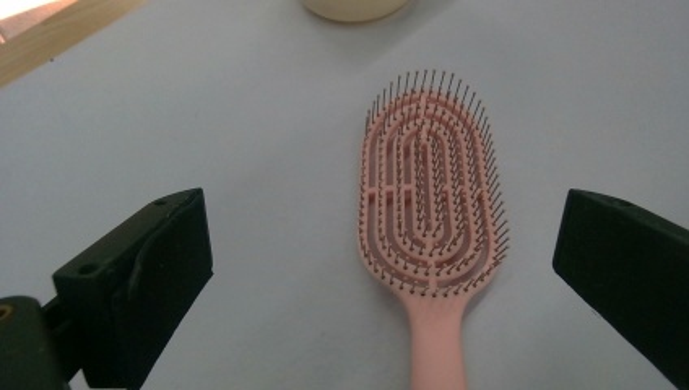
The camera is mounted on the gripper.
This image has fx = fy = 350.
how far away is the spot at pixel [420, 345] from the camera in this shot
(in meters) 0.149
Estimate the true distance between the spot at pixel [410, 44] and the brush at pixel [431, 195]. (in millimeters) 130
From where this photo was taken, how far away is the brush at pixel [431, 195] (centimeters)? 19.0
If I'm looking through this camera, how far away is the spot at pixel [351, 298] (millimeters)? 182
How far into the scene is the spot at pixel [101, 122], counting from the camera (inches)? 10.2
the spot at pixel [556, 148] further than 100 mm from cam Yes
